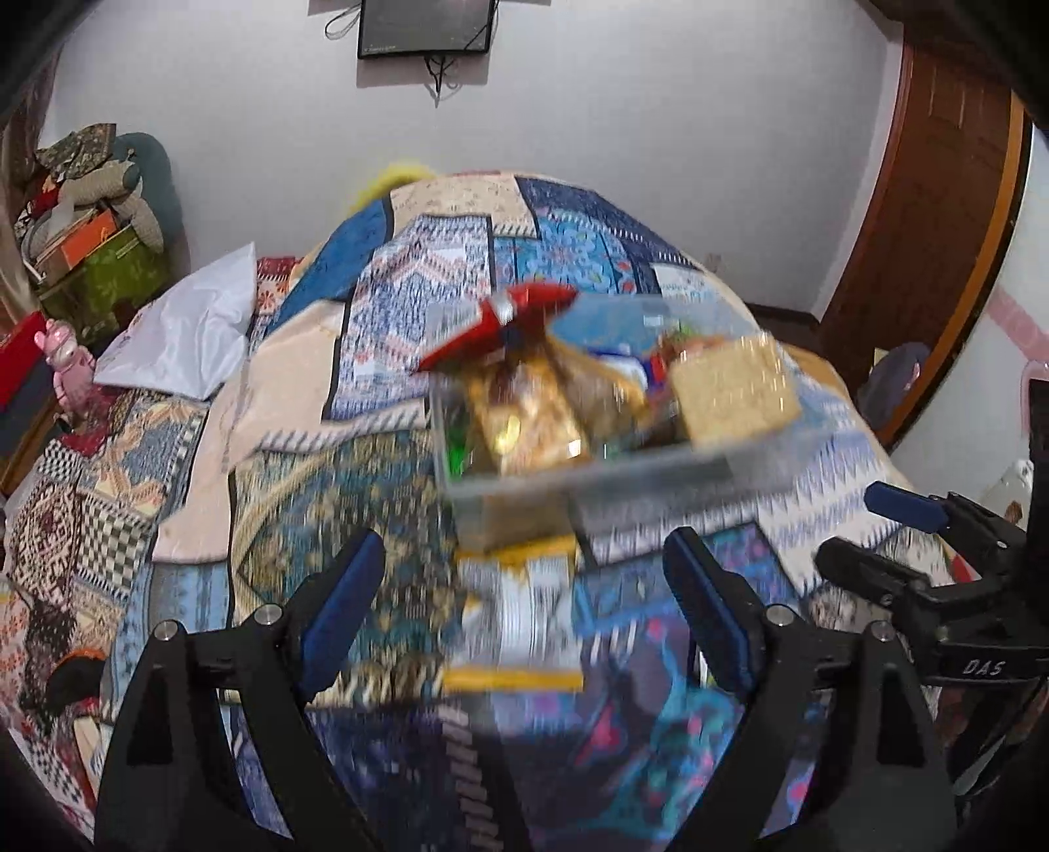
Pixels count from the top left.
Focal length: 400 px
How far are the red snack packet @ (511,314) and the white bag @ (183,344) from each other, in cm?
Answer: Around 74.7 cm.
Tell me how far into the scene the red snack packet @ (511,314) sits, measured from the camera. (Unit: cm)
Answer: Around 19.0 cm.
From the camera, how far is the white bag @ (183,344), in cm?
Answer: Around 55.2 cm.
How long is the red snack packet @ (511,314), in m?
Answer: Around 0.075 m.
